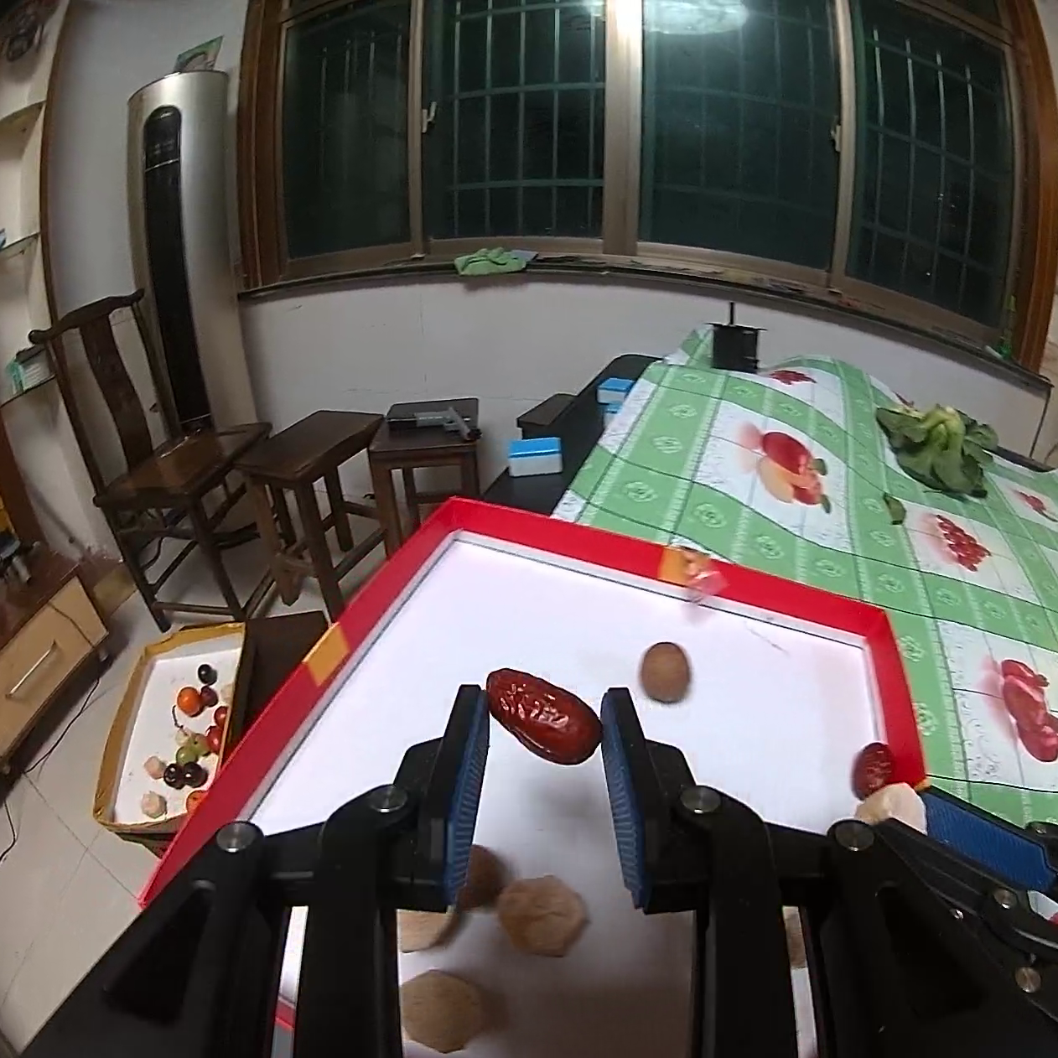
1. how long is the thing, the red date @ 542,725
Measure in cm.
It comes to about 3.2 cm.
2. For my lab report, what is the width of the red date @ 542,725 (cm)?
Somewhere near 1.7 cm.
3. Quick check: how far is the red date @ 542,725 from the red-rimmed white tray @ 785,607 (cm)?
Roughly 19.0 cm.
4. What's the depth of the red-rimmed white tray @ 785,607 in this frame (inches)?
10.1 in, roughly.
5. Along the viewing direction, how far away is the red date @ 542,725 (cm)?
The camera is 11.9 cm from the red date @ 542,725.
